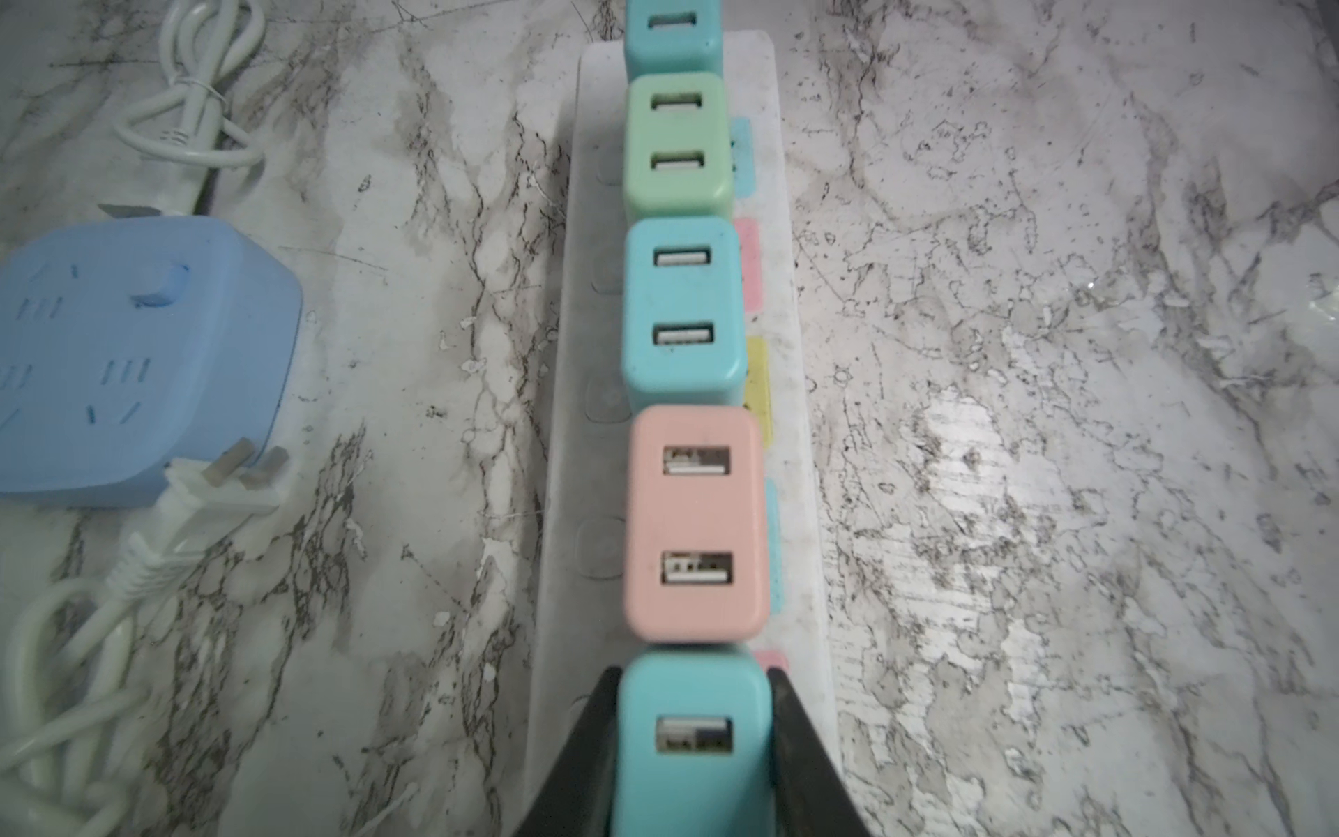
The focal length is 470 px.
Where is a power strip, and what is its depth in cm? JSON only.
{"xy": [796, 449], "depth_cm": 12.2}
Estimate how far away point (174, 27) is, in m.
0.21
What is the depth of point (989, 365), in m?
0.16
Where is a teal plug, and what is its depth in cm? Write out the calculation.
Position in the image: (689, 747)
Endpoints: (618, 741), (770, 741)
Size in the image = 770 - 618 = 152 px
Actual size ≈ 2.3 cm
Depth = focal length × actual size / size in the image = 470 × 2.3 / 152 = 7.1 cm
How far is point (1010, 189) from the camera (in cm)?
17.8
